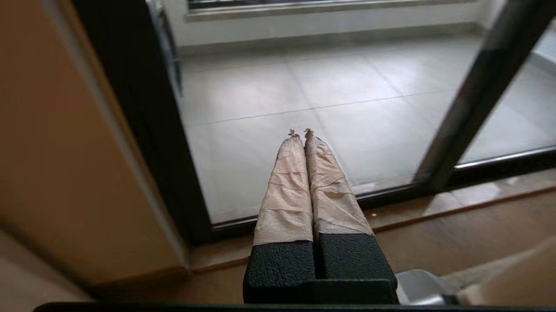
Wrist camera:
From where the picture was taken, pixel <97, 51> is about 47.0 cm away.
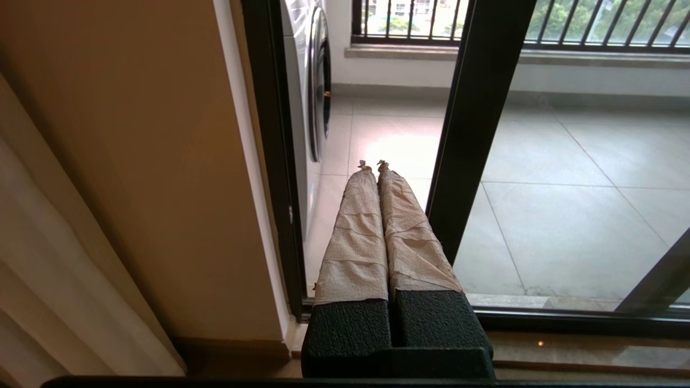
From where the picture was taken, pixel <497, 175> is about 70.6 cm away.
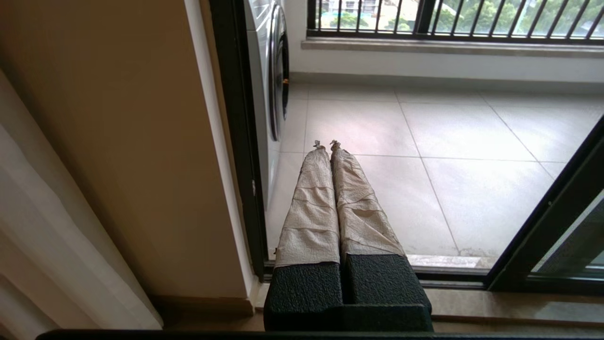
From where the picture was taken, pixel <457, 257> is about 108.3 cm away.
